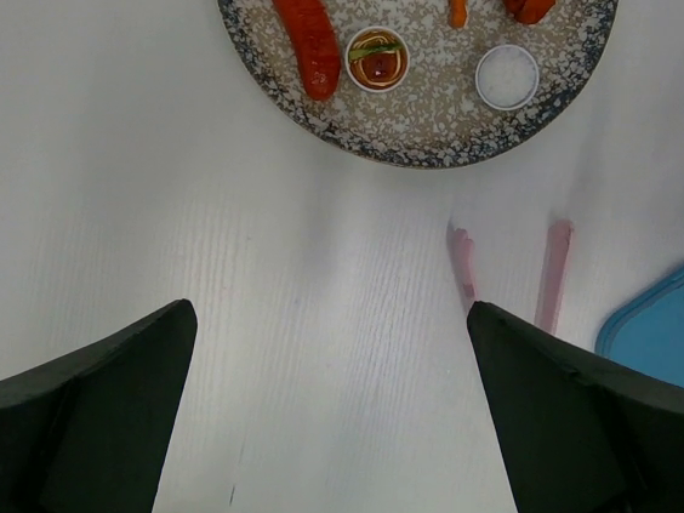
(1) Looking at the image, is the food near <300, 7> situated on the gripper's left or right?
[a] right
[b] left
Solution: b
(2) Looking at the image, is the speckled grey plate near <432, 123> situated on the gripper's left or right?
[a] right
[b] left
Solution: a
(3) Determine if the end effector, advanced 0.09 m along its pointing direction, would still be short of the food near <300, 7>.
[a] Yes
[b] No
Solution: a
